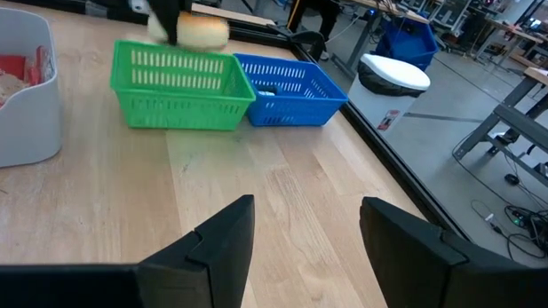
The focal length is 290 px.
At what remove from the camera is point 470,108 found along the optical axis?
3452 millimetres

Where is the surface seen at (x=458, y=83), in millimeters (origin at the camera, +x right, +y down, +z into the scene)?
(2641, -1002, 4034)

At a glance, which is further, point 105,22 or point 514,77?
point 514,77

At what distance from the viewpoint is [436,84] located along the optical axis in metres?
3.777

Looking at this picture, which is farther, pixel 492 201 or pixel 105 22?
pixel 492 201

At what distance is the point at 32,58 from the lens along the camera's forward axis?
0.289m

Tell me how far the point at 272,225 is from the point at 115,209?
0.467ft

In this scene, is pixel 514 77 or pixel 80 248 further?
pixel 514 77

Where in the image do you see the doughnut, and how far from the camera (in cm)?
(202, 31), 30.1 cm

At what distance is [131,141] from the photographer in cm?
31.1

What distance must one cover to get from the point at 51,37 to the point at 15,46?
5.7 centimetres

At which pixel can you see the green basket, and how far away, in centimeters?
(179, 85), 40.0 centimeters

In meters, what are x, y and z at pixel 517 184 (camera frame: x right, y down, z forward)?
(2.090, 0.260, 2.400)

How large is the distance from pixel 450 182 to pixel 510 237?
1.601ft

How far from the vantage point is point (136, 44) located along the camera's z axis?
13.85 inches

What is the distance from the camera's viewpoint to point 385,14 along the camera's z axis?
8.519 ft

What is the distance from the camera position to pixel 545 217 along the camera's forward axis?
2006mm

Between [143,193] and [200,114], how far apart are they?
0.370 ft

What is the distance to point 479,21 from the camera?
458.9 cm
